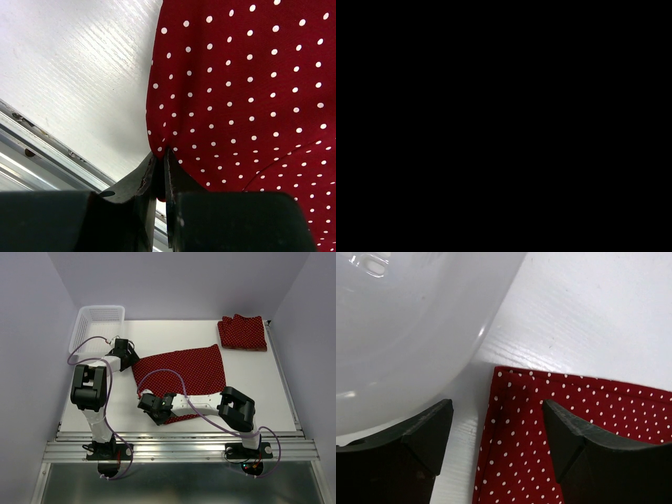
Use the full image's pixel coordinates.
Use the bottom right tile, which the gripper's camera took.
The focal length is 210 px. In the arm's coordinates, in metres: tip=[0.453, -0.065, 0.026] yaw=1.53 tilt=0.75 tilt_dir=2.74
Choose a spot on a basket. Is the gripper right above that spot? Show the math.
Basket: at (404, 331)
Spot straight below the gripper: (496, 401)
Offset right in the picture ≈ -0.058 m
Offset up in the picture ≈ 0.052 m
Picture right, in the arm's axes = (cos(yaw), sin(yaw)) = (cos(1.53), sin(1.53)) = (0.041, 0.999)
Picture up, in the arm's axes = (-sin(yaw), cos(yaw)) = (-0.999, 0.041)
Move = offset right × picture right + offset up × picture up = -0.058 × (0.041, 0.999) + 0.052 × (-0.999, 0.041) = (-0.054, -0.056) m
New position = tip + move = (0.453, -0.065) + (-0.054, -0.056) = (0.399, -0.121) m
Distance to move = √((-0.054)² + (-0.056)²) = 0.078 m
Lined up (within 0.02 m)? 0.078 ≥ 0.02, so no
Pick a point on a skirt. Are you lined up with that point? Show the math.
Skirt: at (514, 451)
Spot straight below the gripper: (496, 401)
Offset right in the picture ≈ 0.015 m
Offset up in the picture ≈ -0.043 m
Picture right, in the arm's axes = (cos(yaw), sin(yaw)) = (cos(1.53), sin(1.53)) = (0.041, 0.999)
Picture up, in the arm's axes = (-sin(yaw), cos(yaw)) = (-0.999, 0.041)
Move = offset right × picture right + offset up × picture up = 0.015 × (0.041, 0.999) + (-0.043) × (-0.999, 0.041) = (0.044, 0.013) m
New position = tip + move = (0.453, -0.065) + (0.044, 0.013) = (0.497, -0.052) m
Distance to move = √(0.044² + 0.013²) = 0.046 m
Lined up (within 0.02 m)? 0.046 ≥ 0.02, so no
